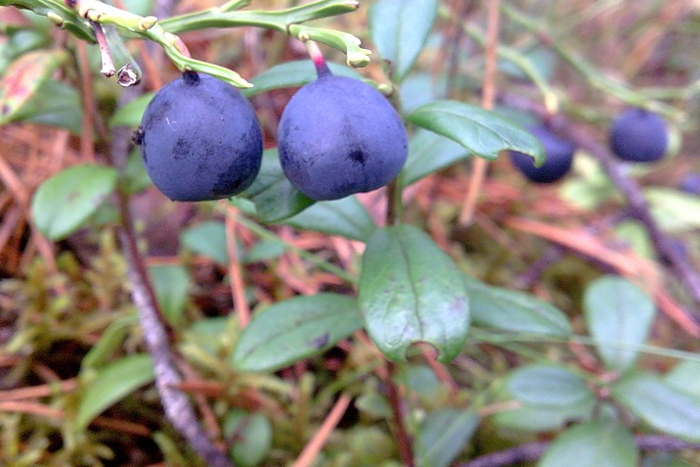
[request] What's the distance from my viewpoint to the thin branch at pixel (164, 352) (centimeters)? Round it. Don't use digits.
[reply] eight centimetres
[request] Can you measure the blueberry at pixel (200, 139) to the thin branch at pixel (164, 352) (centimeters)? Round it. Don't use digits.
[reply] four centimetres
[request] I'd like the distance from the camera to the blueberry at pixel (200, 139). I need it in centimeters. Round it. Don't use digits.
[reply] five centimetres
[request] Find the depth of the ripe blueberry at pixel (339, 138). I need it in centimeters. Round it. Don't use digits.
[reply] five centimetres
